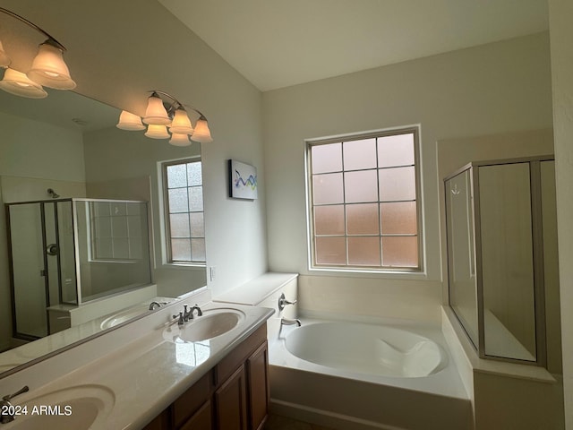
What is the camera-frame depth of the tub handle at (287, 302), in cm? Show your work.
Edge pixels: (280, 295), (295, 304)
Real size across the view ~ 16.1 cm
Size in the image = sqrt((295 - 280)**2 + (304 - 295)**2) = 17 px
Focal length ~ 260 px
Distance = focal length * real size / size in the image = 260 * 16.1 / 17 = 246.2 cm
